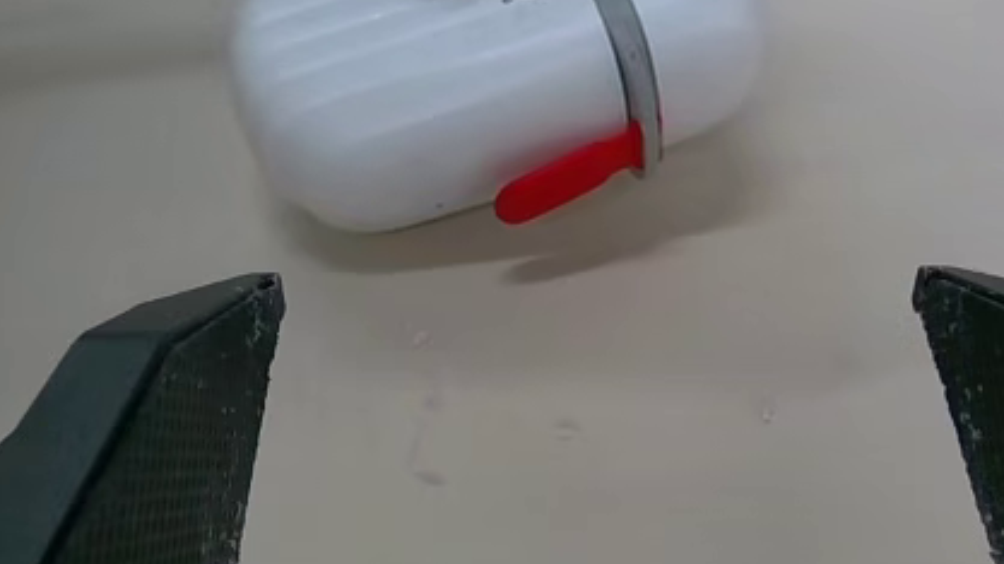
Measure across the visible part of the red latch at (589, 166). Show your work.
Actual span ≈ 3.2 cm
Edges: (495, 213), (642, 140)
Apparent span = √((642 - 495)² + (213 - 140)²) = 164 px
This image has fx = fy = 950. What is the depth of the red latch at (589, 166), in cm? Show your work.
Distance from the camera = focal length × actual span / apparent span = 950 × 3.2 / 164 = 18.5 cm
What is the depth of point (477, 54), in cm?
17.8
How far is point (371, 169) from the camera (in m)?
0.18
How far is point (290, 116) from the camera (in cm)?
17.9
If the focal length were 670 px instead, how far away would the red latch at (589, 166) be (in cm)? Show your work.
Distance from the camera = focal length × actual span / apparent span = 670 × 3.2 / 164 = 13.1 cm
